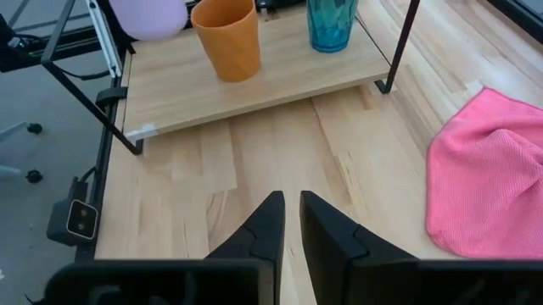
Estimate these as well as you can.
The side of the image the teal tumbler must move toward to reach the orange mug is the left.
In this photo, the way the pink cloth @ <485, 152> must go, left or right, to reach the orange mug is left.
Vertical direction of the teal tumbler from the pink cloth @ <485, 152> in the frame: up
